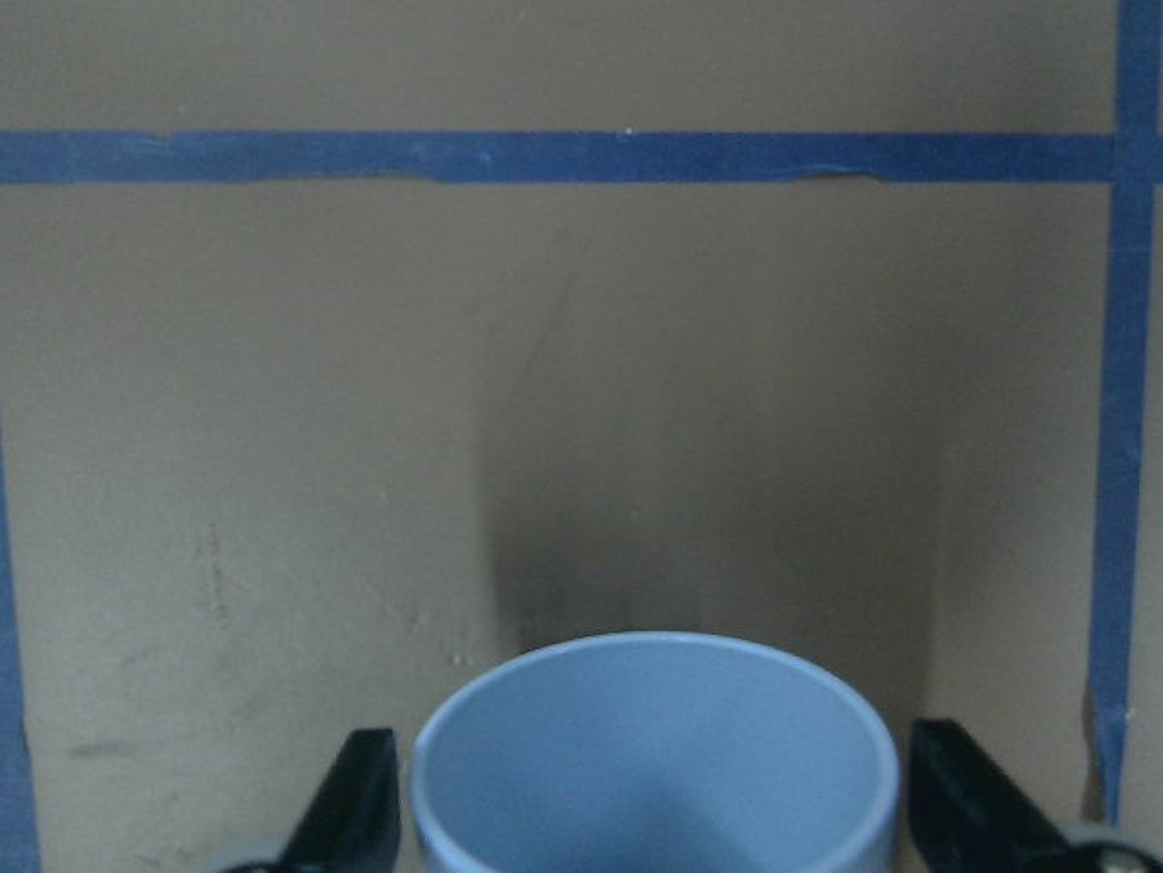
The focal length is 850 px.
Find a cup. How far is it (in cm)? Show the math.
Pixel: (615, 753)
Endpoints: (415, 752), (894, 752)
Size in the image = 894 - 415 = 479 px
Real size ~ 8.5 cm
Depth = focal length * real size / size in the image = 850 * 8.5 / 479 = 15.1 cm
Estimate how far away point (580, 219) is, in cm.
17.3
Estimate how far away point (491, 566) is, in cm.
18.1
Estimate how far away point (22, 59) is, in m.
0.164
